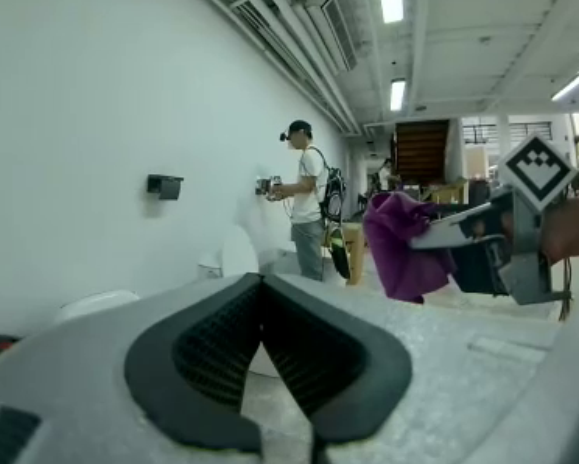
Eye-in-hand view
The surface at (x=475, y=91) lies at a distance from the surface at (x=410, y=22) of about 2.51 meters.
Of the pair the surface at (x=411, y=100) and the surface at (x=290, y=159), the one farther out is the surface at (x=411, y=100).
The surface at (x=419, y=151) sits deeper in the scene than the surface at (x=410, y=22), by 3.39 meters.
